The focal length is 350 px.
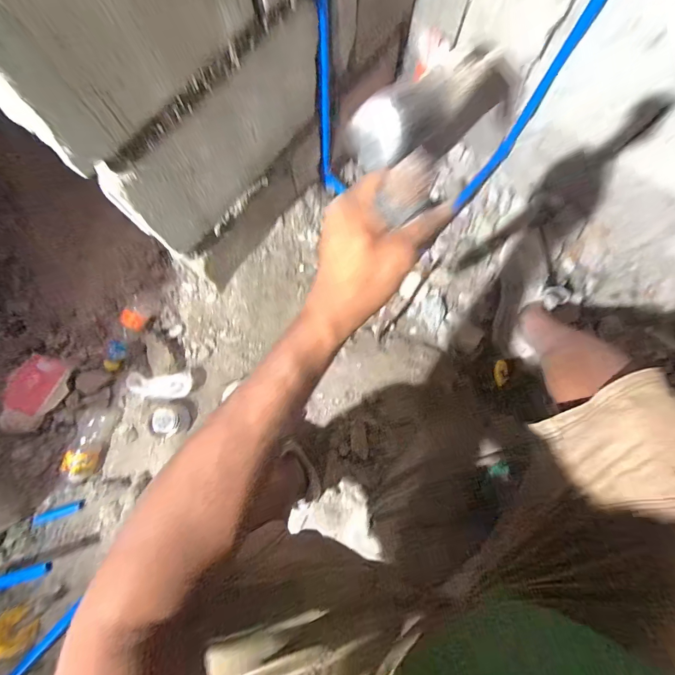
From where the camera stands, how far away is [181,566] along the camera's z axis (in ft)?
0.717

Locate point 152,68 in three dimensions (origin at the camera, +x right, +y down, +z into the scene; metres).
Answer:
(-0.190, -0.277, 0.351)

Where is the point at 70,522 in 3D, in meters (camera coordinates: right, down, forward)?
(-0.561, 0.387, 0.761)

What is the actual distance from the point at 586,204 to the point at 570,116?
23.3 centimetres

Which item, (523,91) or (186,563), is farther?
(523,91)

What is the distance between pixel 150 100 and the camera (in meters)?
0.371

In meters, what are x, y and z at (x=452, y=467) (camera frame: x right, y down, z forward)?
(0.237, 0.266, 0.730)

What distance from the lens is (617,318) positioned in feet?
2.908

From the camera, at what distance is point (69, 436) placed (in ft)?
2.617

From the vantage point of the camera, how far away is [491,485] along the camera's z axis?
28.10 inches

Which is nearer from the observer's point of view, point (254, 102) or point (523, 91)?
point (254, 102)

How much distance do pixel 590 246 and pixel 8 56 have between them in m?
1.094

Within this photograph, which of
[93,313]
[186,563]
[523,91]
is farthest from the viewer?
[93,313]

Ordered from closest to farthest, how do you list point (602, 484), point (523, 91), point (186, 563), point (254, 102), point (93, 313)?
point (186, 563), point (602, 484), point (254, 102), point (523, 91), point (93, 313)

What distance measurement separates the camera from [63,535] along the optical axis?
2.511 ft

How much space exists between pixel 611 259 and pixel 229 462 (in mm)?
1053

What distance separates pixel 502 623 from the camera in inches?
16.01

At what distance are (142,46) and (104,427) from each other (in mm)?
732

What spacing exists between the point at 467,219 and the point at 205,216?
65.3 cm

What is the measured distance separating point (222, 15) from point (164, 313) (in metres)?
0.609

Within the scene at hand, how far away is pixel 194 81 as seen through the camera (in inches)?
15.64

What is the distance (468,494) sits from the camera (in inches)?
28.13
